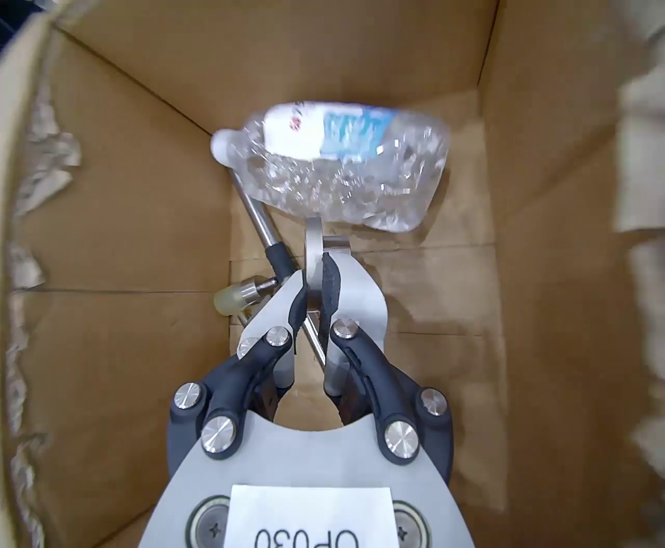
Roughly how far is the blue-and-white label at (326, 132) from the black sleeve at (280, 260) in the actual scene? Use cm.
Approx. 10.0 centimetres
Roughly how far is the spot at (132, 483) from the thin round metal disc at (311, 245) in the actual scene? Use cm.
Approx. 18.3 centimetres
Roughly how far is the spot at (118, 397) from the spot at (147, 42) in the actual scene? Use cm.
Approx. 20.8 centimetres
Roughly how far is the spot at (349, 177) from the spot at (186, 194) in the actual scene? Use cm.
Approx. 12.7 centimetres
